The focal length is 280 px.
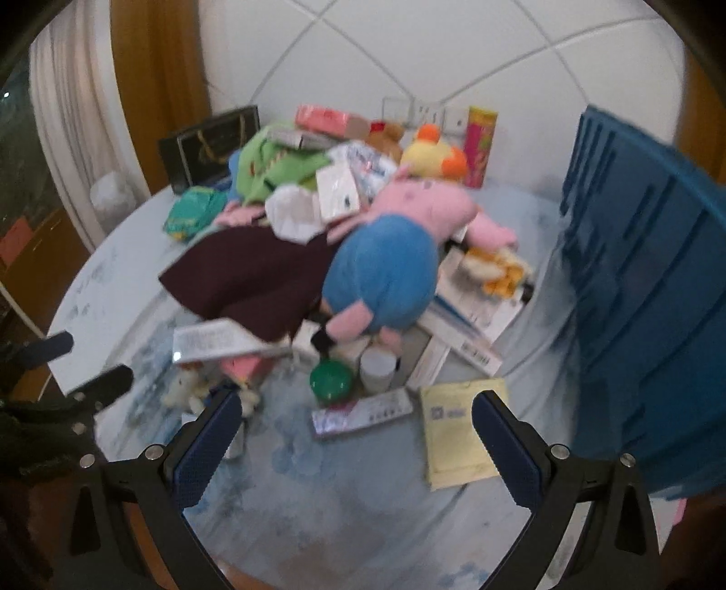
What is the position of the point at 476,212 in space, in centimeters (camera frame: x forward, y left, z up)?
(26.1, -12.4, 10.1)

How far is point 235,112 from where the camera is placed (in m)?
0.567

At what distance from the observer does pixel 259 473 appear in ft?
0.774

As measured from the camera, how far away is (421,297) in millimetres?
225

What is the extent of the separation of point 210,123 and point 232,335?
0.615 meters

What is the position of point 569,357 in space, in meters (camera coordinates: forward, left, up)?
(0.305, -0.296, -0.067)

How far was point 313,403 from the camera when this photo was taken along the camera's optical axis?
286mm

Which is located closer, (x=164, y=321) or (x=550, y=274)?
(x=164, y=321)

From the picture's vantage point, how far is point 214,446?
81mm

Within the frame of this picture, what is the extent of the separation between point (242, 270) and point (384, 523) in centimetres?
29.6

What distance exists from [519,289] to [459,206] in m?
0.143

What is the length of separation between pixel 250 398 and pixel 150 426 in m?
0.156

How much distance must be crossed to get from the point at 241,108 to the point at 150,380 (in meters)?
0.714

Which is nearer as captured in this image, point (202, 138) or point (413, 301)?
point (413, 301)

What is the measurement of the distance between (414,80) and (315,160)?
444 millimetres

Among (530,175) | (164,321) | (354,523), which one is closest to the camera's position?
(354,523)

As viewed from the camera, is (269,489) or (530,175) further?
(530,175)

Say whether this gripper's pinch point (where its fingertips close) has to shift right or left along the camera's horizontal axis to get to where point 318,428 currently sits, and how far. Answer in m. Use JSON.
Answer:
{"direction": "left", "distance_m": 0.039}

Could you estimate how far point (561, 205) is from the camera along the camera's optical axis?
0.407 m

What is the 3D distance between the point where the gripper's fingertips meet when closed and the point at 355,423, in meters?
0.148

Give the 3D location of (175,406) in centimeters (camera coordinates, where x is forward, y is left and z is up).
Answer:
(24.8, 20.1, -10.7)

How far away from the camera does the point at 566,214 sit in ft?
1.259

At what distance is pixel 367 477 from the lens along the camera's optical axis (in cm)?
23.6

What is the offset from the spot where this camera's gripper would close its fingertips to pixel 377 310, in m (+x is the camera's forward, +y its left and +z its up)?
(0.101, -0.015, 0.036)

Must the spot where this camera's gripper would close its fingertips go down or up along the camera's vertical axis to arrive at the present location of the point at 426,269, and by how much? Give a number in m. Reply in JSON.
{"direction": "up", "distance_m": 0.070}

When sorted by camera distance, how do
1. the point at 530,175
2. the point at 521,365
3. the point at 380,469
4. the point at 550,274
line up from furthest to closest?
the point at 530,175 > the point at 550,274 > the point at 521,365 > the point at 380,469

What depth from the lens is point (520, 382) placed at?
0.286m
